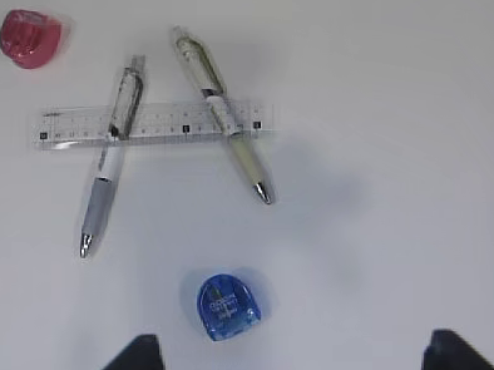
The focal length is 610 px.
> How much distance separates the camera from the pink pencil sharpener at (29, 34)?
0.441 metres
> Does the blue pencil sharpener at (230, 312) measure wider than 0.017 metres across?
yes
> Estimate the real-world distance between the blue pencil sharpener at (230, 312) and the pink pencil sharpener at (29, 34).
0.245 metres
